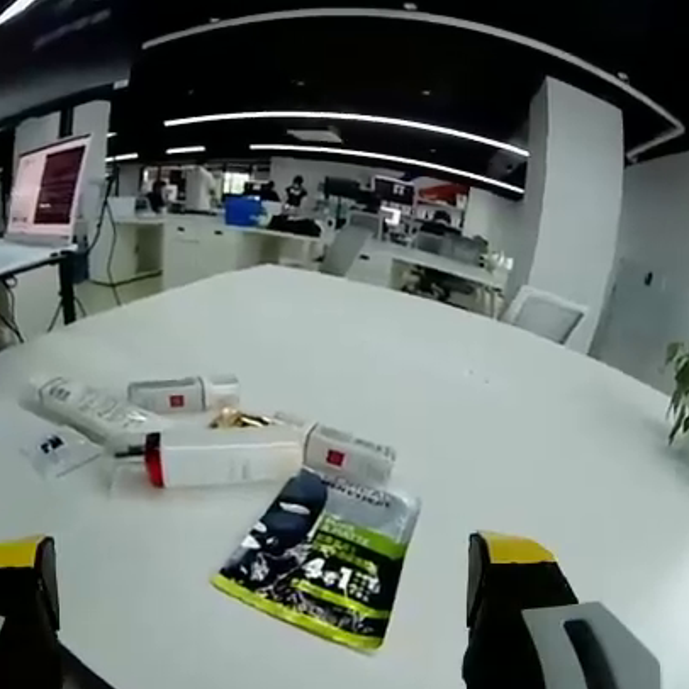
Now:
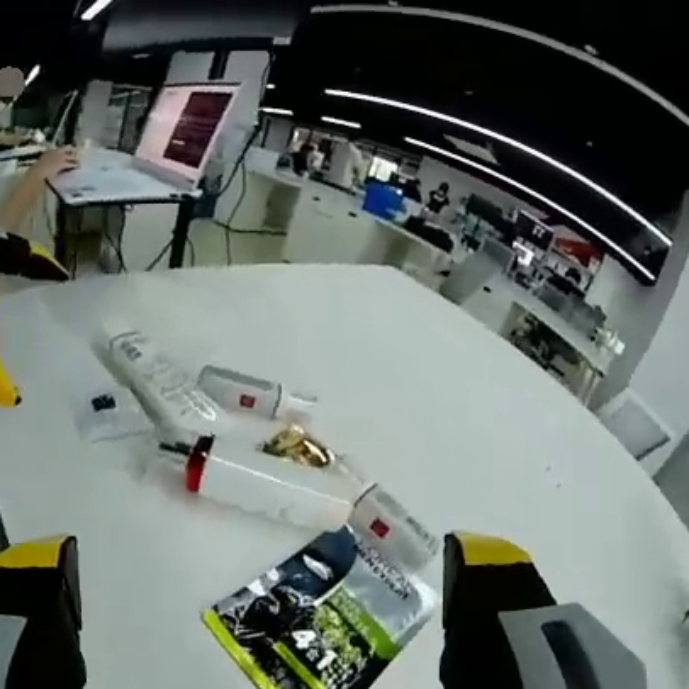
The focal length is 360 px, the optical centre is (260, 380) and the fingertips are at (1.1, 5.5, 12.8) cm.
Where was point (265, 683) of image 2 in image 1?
[300, 618]
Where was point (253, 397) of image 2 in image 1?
[181, 396]
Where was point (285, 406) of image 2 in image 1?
[212, 394]
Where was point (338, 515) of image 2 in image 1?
[293, 458]
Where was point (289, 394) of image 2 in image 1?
[211, 384]
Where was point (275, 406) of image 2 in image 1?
[203, 397]
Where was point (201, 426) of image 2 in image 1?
[145, 428]
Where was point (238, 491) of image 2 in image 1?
[198, 469]
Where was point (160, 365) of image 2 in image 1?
[90, 396]
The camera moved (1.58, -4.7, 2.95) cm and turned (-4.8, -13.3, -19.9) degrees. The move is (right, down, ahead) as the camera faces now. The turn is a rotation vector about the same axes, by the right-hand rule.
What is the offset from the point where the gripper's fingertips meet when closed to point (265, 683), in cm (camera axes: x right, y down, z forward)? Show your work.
In image 1: (300, 618)
Lens distortion: too large to triangulate
Depth ≈ 16.5 cm
Right of the camera ≈ 0.3 cm
Down from the camera ≈ 18.8 cm
Offset = (right, down, depth) - fingertips = (0.3, 18.8, 16.5) - (1.1, 5.5, 12.8) = (-0.8, 13.3, 3.7) cm
Between the fingers? no
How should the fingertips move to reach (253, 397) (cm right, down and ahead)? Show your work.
In image 1: (181, 396)
Lens distortion: small
Without the rotation = (181, 396) rotated by (4.8, 13.3, 19.9) degrees = (269, 353)
Parallax in y = 353 - 397 = -44 px
Pixels from centre = 353 - 380 = -27 px
Depth = (focal length × move down - pixels from centre × move ahead) / parallax = (360 × (-4.7) - (-27) × 2.95) / (-44) = (-1692 - (-79.65)) / (-44) = -1612.35 / (-44) = 36.6 cm
Right of the camera = (x - centre x) × depth / focal length = (253 - 260) × 36.6 / 360 = -0.7 cm
Down from the camera = (y - centre y) × depth / focal length = (397 - 380) × 36.6 / 360 = 1.7 cm
Offset = (right, down, depth) - fingertips = (-0.7, 1.7, 36.6) - (1.1, 5.5, 12.8) = (-1.8, -3.8, 23.8) cm
Between the fingers? no
